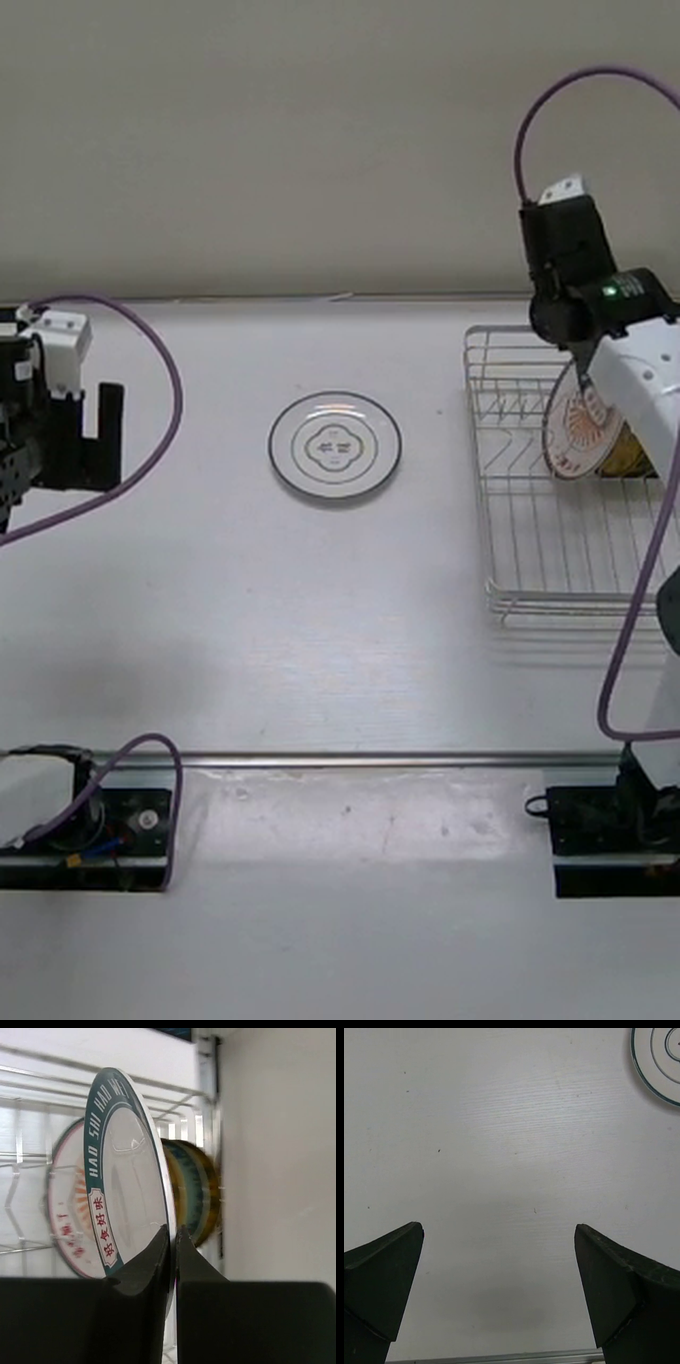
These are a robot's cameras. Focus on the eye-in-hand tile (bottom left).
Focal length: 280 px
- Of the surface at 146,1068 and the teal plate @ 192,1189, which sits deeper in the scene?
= surface at 146,1068
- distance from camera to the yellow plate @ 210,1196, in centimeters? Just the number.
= 32.7
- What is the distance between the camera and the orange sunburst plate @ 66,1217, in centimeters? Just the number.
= 33.7
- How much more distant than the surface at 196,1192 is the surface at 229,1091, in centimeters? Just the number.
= 21.8
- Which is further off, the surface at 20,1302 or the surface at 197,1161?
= surface at 197,1161
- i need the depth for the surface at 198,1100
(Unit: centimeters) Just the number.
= 50.8
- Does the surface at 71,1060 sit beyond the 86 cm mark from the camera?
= no
